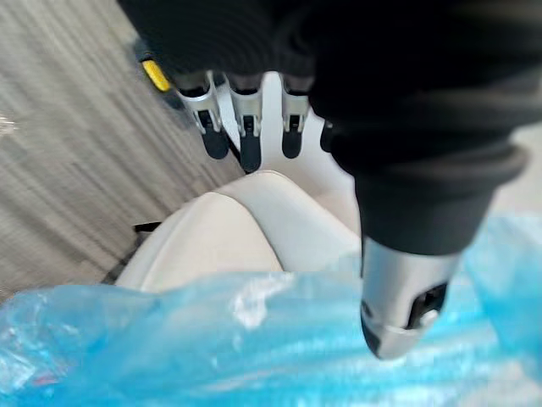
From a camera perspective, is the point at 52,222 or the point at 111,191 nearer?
the point at 52,222

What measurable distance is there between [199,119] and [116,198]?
2.745 ft

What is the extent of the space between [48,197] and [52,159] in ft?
0.372

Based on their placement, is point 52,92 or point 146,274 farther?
point 52,92

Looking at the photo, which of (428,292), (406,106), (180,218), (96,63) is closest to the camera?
(406,106)

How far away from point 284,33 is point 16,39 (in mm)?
1063

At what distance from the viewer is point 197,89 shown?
0.127m

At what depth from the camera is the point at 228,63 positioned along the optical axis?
0.225 feet

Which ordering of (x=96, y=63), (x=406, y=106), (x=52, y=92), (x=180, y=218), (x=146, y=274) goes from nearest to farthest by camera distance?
(x=406, y=106), (x=146, y=274), (x=180, y=218), (x=52, y=92), (x=96, y=63)

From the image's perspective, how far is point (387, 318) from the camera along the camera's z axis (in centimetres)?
7.6

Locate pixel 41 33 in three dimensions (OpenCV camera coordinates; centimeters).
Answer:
(-72.6, -54.1, 76.8)

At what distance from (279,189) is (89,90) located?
74.1cm

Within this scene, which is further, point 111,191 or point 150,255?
point 111,191

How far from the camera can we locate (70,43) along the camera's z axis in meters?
0.856

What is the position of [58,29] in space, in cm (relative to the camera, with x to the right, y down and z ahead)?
(-72.2, -59.1, 82.4)

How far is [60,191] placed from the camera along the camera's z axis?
68.8 cm

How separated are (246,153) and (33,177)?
0.749 m

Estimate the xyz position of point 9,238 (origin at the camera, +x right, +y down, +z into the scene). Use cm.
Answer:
(-59.5, 6.1, 55.9)

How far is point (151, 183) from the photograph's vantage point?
1.000 m

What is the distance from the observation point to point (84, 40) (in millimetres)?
912

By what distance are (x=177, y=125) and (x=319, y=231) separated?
37.05 inches

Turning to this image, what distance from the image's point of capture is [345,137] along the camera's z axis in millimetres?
56

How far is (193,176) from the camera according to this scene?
4.200ft
